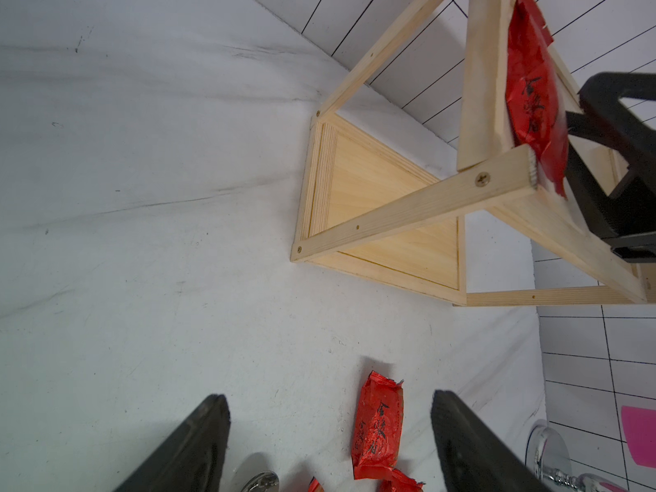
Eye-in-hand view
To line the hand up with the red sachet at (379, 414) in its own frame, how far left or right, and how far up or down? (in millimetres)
right: 60, down: 197
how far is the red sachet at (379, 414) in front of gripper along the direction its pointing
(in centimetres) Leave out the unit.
12.8
